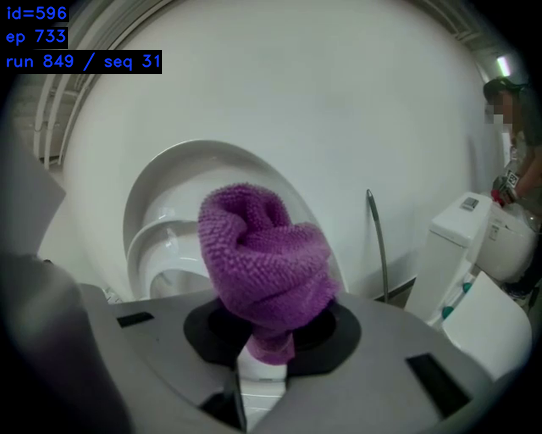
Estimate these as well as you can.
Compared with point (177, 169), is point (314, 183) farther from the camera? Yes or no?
yes
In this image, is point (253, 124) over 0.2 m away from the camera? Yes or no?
yes
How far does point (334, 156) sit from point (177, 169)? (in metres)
0.45 m
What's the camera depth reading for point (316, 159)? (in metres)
0.40 m
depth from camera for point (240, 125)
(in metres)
0.38 m
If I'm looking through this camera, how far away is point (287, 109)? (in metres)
0.36 m
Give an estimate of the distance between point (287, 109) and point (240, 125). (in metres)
0.17 m
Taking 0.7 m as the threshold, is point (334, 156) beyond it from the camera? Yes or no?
no
